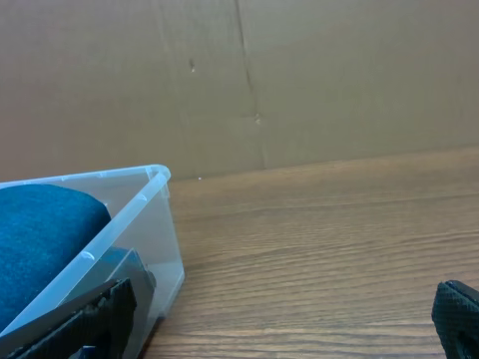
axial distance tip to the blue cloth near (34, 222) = 6 in
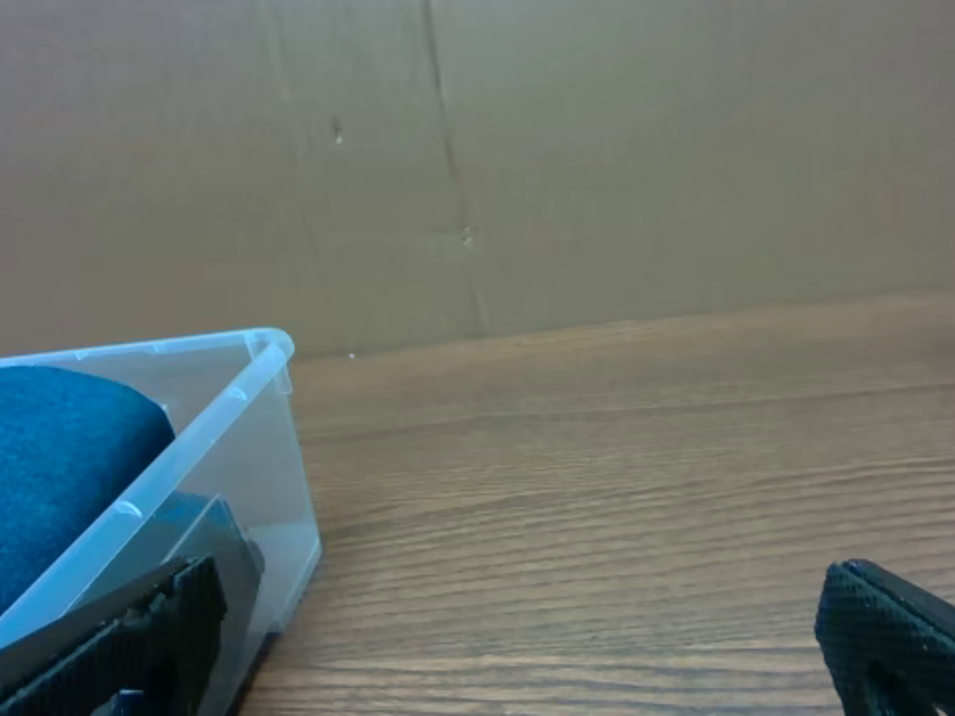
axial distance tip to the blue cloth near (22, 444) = 6 in
